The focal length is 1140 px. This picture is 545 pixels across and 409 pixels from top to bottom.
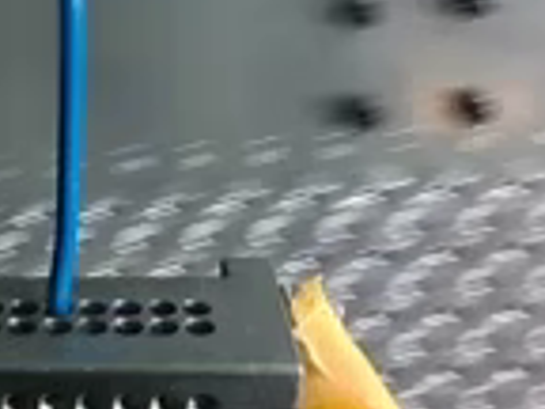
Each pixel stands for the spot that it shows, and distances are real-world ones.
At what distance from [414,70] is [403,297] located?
7.0 centimetres

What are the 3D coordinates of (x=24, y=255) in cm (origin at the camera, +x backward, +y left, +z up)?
(-33.8, 7.4, -1.6)

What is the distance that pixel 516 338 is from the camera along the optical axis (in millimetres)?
365

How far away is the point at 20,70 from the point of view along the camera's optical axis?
1.040ft

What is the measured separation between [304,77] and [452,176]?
0.05 meters

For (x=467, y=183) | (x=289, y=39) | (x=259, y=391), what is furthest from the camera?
(x=467, y=183)

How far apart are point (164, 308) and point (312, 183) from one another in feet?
0.72

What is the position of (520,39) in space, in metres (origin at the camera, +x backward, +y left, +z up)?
(-0.330, -0.067, 0.046)

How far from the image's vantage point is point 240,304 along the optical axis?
124mm

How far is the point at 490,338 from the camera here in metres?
0.36

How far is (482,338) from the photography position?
0.36 meters

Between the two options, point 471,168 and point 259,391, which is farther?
point 471,168

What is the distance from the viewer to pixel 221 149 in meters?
0.33

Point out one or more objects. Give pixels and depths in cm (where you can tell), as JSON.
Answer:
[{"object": "dark connector", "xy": [96, 354], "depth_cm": 11.3}, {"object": "blue cable", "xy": [73, 9]}]

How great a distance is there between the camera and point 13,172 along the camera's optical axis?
1.077ft

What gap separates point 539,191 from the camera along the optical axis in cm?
34.8

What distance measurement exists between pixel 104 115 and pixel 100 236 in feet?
0.12

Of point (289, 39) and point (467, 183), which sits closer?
point (289, 39)
